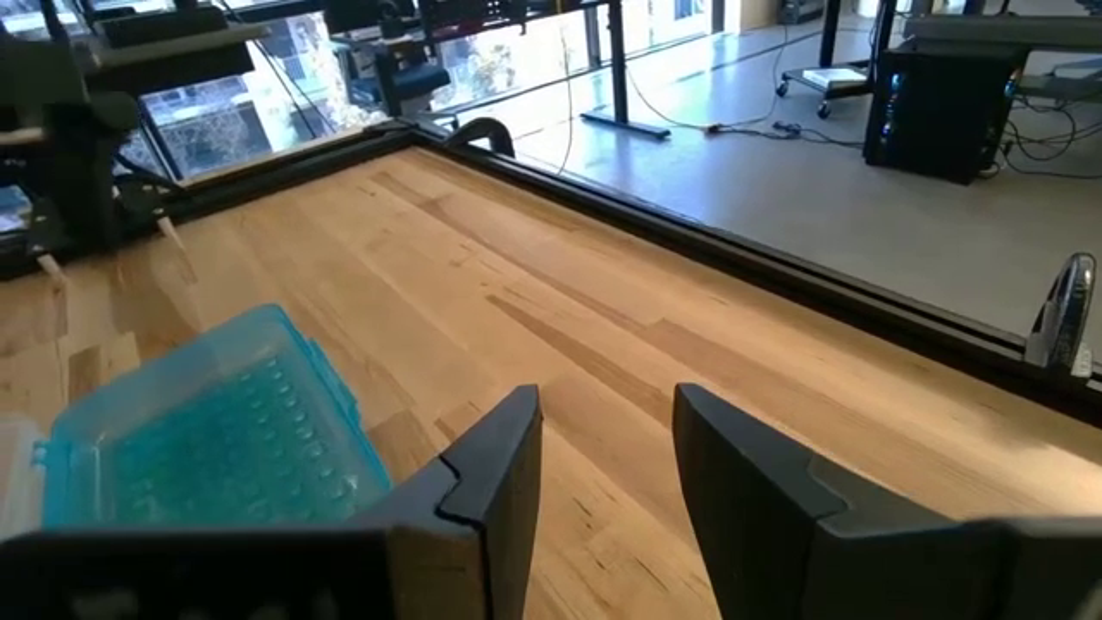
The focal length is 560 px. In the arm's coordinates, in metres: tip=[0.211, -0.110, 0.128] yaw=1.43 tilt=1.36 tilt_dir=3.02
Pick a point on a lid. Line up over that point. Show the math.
Lid: at (21, 471)
Where the gripper would land: below the picture
Error right in the picture ≈ -0.297 m
Error up in the picture ≈ 0.108 m
Picture right, in the arm's axes = (cos(yaw), sin(yaw)) = (cos(1.43), sin(1.43)) = (0.140, 0.990)
Picture up, in the arm's axes = (-sin(yaw), cos(yaw)) = (-0.990, 0.140)
Move = error right × picture right + error up × picture up = -0.297 × (0.140, 0.990) + 0.108 × (-0.990, 0.140) = (-0.148, -0.279) m
Goal = tip + move = (0.211, -0.110) + (-0.148, -0.279) = (0.063, -0.389) m
Length of the move = √((-0.148)² + (-0.279)²) = 0.316 m
Lined up before moving (within 0.02 m)? 0.316 ≥ 0.02, so no
